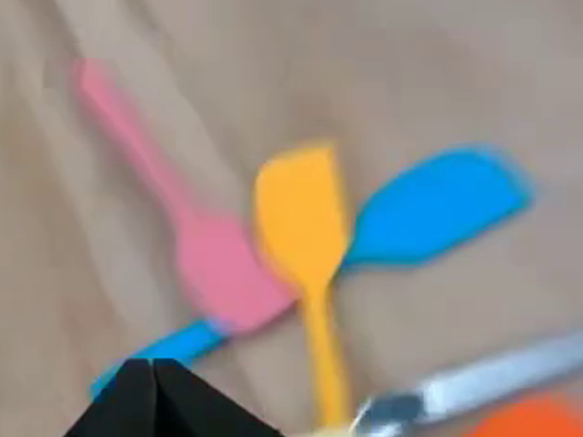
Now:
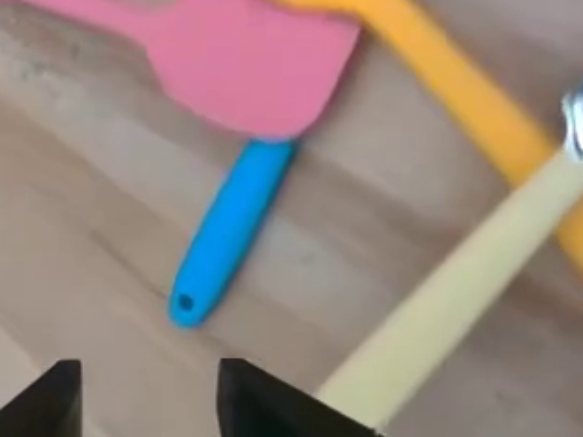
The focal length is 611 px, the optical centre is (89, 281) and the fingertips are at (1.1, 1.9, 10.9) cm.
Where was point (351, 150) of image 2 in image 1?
[253, 359]
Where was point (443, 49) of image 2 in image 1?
[329, 337]
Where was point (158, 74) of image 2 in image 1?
[176, 247]
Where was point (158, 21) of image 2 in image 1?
[197, 221]
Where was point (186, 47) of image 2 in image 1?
[201, 245]
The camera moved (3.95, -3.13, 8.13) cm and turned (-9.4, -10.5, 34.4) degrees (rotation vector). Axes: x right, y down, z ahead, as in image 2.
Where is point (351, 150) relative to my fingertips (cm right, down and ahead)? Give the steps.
In image 1: (253, 359)
Lens distortion: small
With the camera's turn undone = (253, 359) rotated by (9.4, 10.5, -34.4) degrees = (362, 117)
Parallax in y = 117 - 150 = -33 px
Pixels from centre = 117 - 281 = -164 px
Depth = (focal length × move down - pixels from centre × move ahead) / parallax = (611 × (-3.13) - (-164) × 8.13) / (-33) = (-1912.43 - (-1333.32)) / (-33) = -579.11 / (-33) = 17.5 cm
Right of the camera = (x - centre x) × depth / focal length = (351 - 89) × 17.5 / 611 = 7.5 cm
Down from the camera = (y - centre y) × depth / focal length = (150 - 281) × 17.5 / 611 = -3.8 cm
Offset = (right, down, depth) - fingertips = (7.5, -3.8, 17.5) - (1.1, 1.9, 10.9) = (6.4, -5.7, 6.6) cm
If I closed now, would that point be between the fingertips? no
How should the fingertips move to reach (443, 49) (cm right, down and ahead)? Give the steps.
In image 1: (329, 337)
Lens distortion: small, but the shift is too small to rely on once the turn is undone
Estimated depth ≈ 15.6 cm
Right of the camera = (x - centre x) × depth / focal length = (443 - 89) × 15.6 / 611 = 9.0 cm
Down from the camera = (y - centre y) × depth / focal length = (49 - 281) × 15.6 / 611 = -5.9 cm
Offset = (right, down, depth) - fingertips = (9.0, -5.9, 15.6) - (1.1, 1.9, 10.9) = (7.9, -7.8, 4.7) cm
If I closed now, would that point be between the fingertips? no
